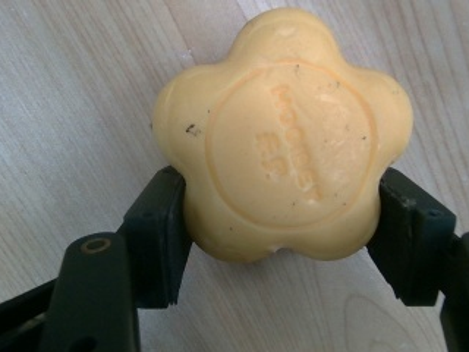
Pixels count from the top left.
<question>Please tell me the depth of the soap as seen from the camera. In centimeters, please.</question>
<answer>6.2cm, roughly.</answer>
<question>Tell me the width of the soap in the real world. In centimeters, please.</question>
<answer>Something like 5.5cm.</answer>
